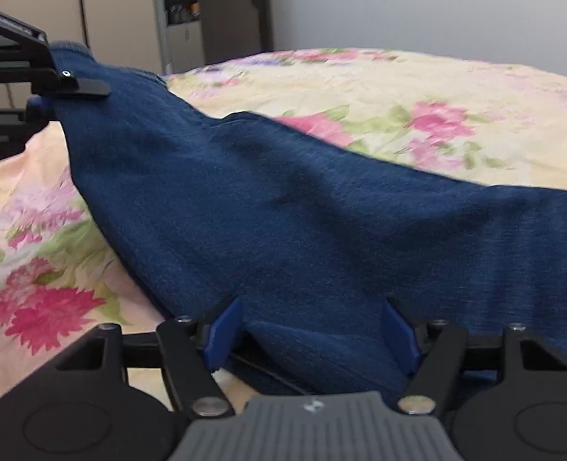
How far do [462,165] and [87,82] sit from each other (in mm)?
281

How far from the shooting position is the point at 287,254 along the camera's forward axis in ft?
0.509

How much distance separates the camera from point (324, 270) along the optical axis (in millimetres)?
150

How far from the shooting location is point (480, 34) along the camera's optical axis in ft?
4.889

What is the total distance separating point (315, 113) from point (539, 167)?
9.54 inches

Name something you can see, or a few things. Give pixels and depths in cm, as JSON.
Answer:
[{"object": "floral bedspread", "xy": [460, 126], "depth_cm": 31.1}, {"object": "pants", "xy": [319, 211], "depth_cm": 16.3}]

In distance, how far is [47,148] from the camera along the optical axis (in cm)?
40.4

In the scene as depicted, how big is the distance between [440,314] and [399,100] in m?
0.339

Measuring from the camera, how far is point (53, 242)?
0.224 meters

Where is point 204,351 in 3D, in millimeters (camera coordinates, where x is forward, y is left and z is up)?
(86, 21, -31)

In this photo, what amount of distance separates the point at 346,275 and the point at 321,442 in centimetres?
10.5

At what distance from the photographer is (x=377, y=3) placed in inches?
69.72

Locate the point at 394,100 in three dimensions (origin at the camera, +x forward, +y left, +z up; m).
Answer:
(0.401, -0.136, 0.162)

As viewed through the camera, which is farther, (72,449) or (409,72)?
(409,72)

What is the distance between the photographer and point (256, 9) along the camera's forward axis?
2077 millimetres

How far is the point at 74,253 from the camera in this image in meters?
0.209

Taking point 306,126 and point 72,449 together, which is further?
point 306,126

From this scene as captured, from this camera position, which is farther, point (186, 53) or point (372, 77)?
point (186, 53)
